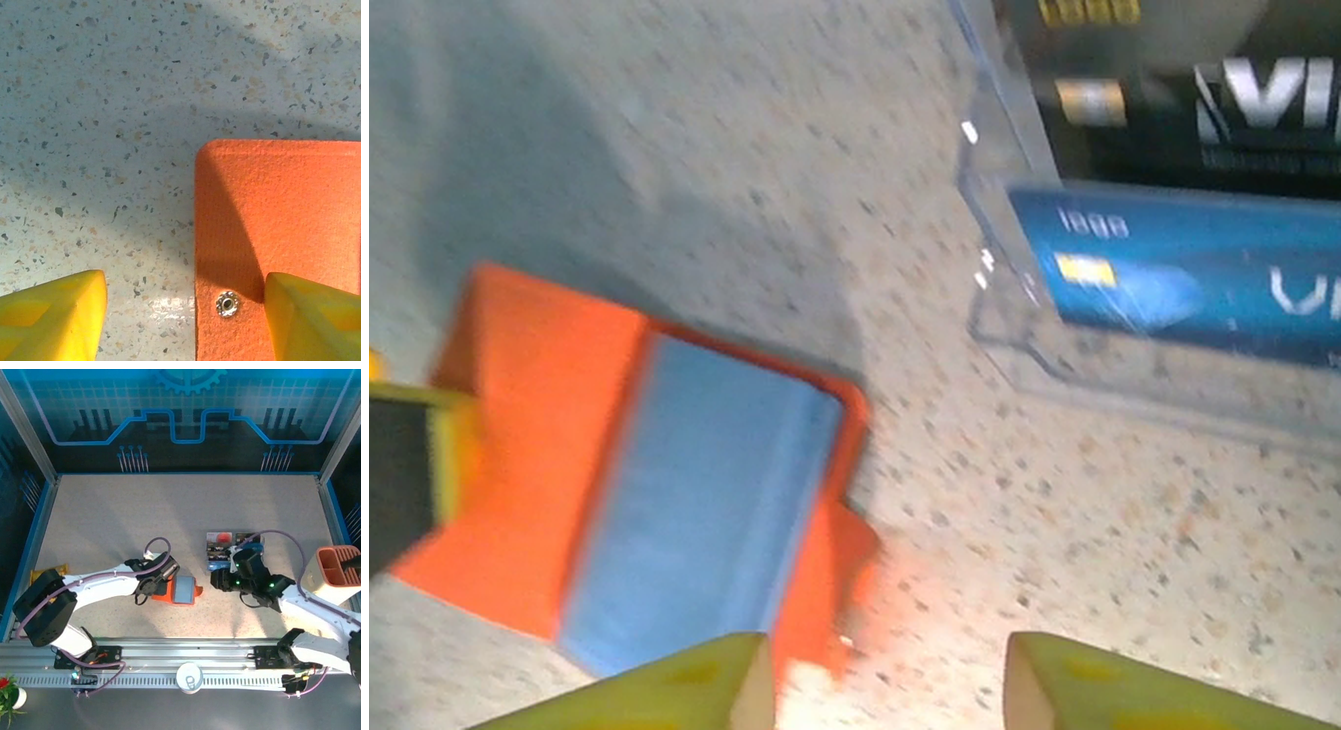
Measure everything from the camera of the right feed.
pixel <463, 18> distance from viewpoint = 33.8 centimetres
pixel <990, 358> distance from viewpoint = 18.7 centimetres
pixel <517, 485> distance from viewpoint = 22.8 centimetres
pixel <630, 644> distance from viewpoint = 21.0 centimetres
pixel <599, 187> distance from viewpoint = 27.2 centimetres
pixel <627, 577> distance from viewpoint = 21.4 centimetres
